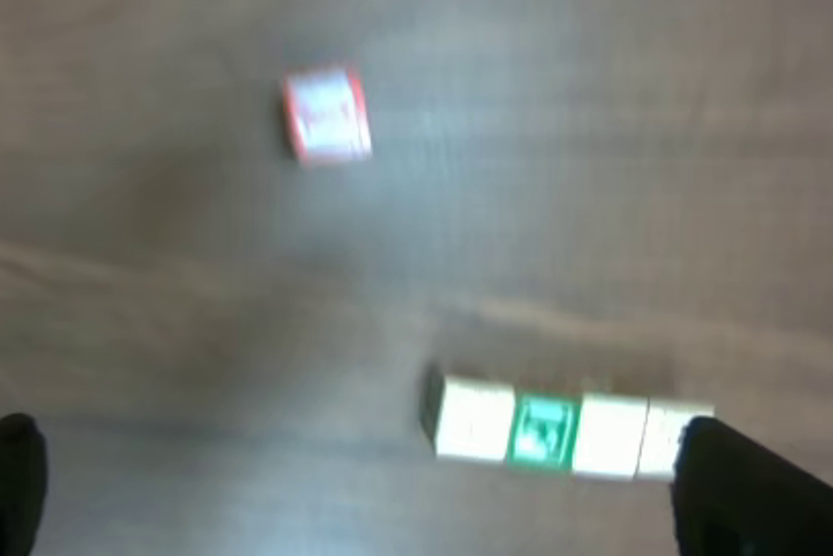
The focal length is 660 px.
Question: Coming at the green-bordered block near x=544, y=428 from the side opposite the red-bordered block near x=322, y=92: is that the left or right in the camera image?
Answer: Right.

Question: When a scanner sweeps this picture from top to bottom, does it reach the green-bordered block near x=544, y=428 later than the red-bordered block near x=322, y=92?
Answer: Yes.

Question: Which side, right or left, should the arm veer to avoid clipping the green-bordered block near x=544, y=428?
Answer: Left.

